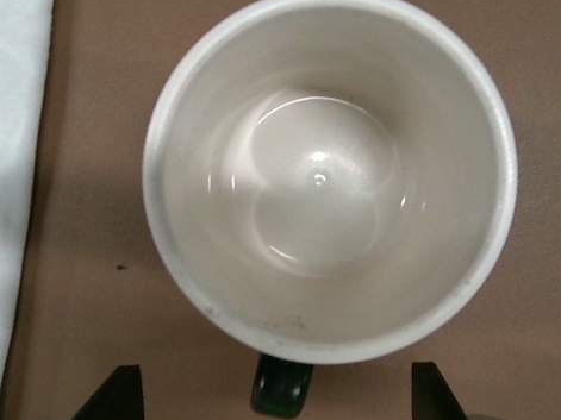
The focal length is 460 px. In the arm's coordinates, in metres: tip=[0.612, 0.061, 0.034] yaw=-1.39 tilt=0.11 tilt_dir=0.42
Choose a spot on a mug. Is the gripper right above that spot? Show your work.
Mug: at (324, 180)
Where the gripper would land: (277, 372)
Error right in the picture ≈ 0.018 m
Error up in the picture ≈ 0.070 m
Picture right, in the arm's axes = (cos(yaw), sin(yaw)) = (cos(-1.39), sin(-1.39)) = (0.180, -0.984)
Picture up, in the arm's axes = (-sin(yaw), cos(yaw)) = (0.984, 0.180)
Move = error right · picture right + error up · picture up = 0.018 · (0.180, -0.984) + 0.070 · (0.984, 0.180) = (0.072, -0.005) m
Target = tip + move = (0.612, 0.061) + (0.072, -0.005) = (0.684, 0.056) m
Distance to move = √(0.072² + (-0.005)²) = 0.072 m
Lined up (within 0.02 m)? 0.072 ≥ 0.02, so no
